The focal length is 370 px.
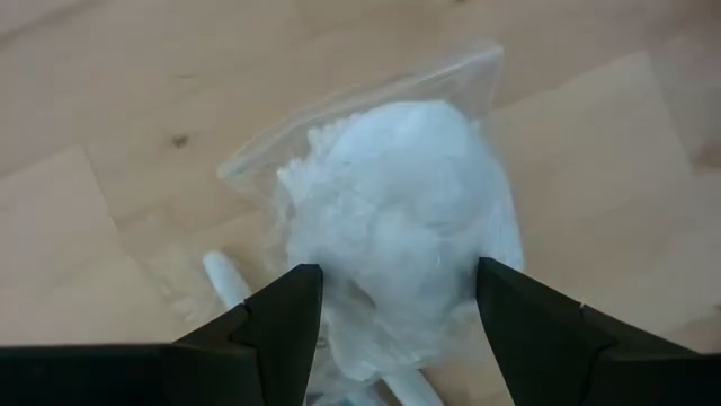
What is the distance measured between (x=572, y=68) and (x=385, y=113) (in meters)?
0.07

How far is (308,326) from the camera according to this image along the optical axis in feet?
0.29

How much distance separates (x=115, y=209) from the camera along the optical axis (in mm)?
131

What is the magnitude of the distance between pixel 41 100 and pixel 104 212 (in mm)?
46

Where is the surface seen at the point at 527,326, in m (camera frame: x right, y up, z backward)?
(0.035, -0.025, -0.077)

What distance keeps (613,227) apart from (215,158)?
13.9 centimetres

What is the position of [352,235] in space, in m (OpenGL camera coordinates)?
(-0.003, -0.009, -0.109)

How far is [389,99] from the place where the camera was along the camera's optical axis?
123 millimetres

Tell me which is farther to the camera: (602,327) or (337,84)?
(337,84)

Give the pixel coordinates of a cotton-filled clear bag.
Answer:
(383,259)

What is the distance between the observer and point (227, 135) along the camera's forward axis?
0.418 ft

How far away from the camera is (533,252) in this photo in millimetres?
124

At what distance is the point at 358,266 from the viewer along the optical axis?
10.9 cm

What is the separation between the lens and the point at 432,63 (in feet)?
0.40

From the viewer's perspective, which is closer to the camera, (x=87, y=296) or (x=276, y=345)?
(x=276, y=345)

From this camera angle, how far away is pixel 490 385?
0.13 meters

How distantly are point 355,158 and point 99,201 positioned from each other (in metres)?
0.10

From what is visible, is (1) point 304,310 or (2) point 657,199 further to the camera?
(2) point 657,199
